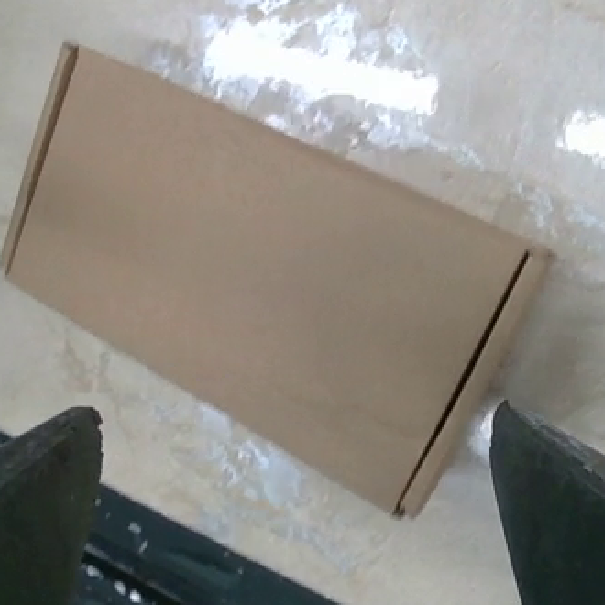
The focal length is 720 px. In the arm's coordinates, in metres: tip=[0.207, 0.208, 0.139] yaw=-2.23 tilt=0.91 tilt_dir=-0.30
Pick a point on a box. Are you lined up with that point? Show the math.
Box: pixel (340, 308)
Spot straight below the gripper: (398, 382)
Error right in the picture ≈ -0.019 m
Error up in the picture ≈ 0.022 m
Picture right, in the arm's axes = (cos(yaw), sin(yaw)) = (cos(-2.23), sin(-2.23)) = (-0.612, -0.790)
Picture up, in the arm's axes = (-sin(yaw), cos(yaw)) = (0.790, -0.612)
Move = error right × picture right + error up × picture up = -0.019 × (-0.612, -0.790) + 0.022 × (0.790, -0.612) = (0.029, 0.002) m
New position = tip + move = (0.207, 0.208) + (0.029, 0.002) = (0.236, 0.210) m
Length of the move = √(0.029² + 0.002²) = 0.029 m
Lined up (within 0.02 m)? 0.029 ≥ 0.02, so no
